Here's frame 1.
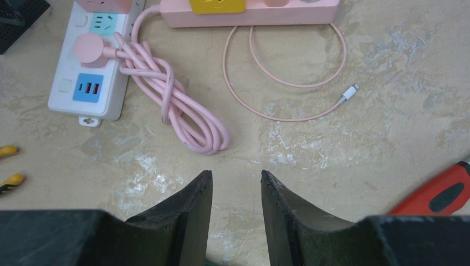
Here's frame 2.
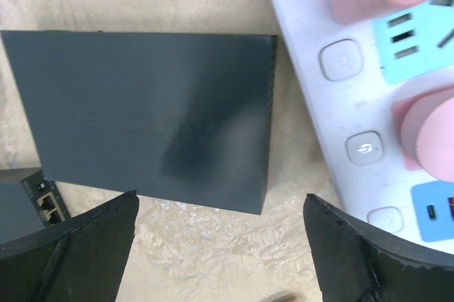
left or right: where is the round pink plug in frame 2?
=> right
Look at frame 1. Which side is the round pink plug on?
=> left
